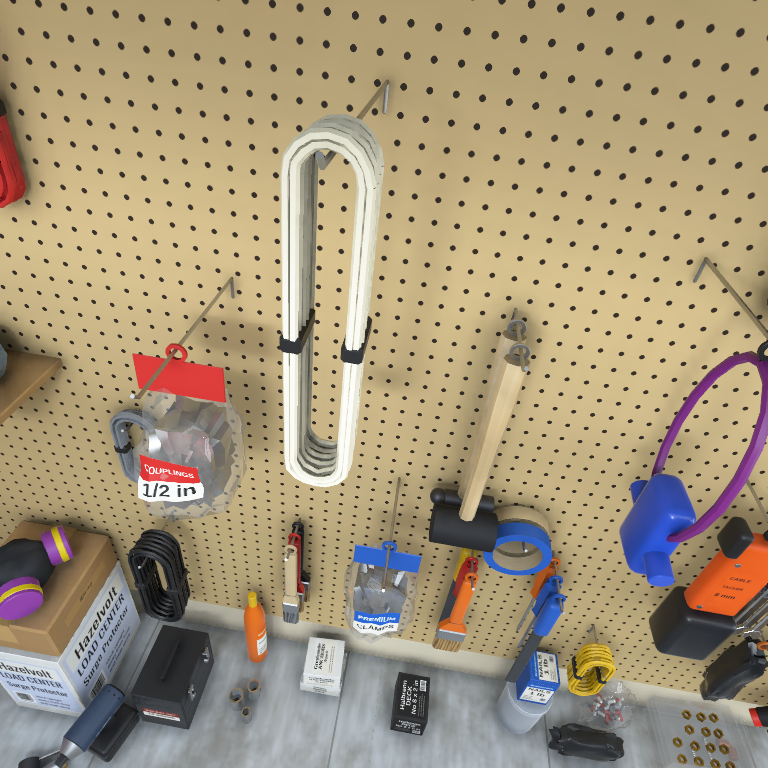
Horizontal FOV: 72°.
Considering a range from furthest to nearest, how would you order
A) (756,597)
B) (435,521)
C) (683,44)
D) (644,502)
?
1. (756,597)
2. (435,521)
3. (644,502)
4. (683,44)

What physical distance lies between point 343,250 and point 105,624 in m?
0.957

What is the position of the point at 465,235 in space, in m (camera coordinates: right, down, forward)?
(0.090, -0.165, 0.590)

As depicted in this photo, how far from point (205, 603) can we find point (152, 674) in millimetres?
186

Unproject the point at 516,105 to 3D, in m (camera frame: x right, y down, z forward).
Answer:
(0.126, -0.265, 0.506)

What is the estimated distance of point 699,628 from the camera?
2.533ft

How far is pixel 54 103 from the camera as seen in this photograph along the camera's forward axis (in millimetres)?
561

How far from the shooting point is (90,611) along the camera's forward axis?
3.353 ft

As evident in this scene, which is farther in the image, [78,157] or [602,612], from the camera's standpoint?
[602,612]

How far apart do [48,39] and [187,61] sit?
0.141 metres

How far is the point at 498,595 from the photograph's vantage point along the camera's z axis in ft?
3.308

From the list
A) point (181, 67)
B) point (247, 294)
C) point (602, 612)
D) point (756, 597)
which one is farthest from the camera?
point (602, 612)

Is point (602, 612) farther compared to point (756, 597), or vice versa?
point (602, 612)

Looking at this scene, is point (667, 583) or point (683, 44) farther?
point (667, 583)

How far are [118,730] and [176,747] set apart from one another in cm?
12.0

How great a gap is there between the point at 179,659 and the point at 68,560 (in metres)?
0.302

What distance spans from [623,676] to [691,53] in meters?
1.155

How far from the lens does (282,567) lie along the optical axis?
1.047m

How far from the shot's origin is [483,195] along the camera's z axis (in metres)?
0.561

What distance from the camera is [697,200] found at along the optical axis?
0.536 meters

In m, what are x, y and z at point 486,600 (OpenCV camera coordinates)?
(0.197, 0.417, 1.024)

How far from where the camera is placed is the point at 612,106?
49.6 cm

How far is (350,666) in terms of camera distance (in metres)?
1.237
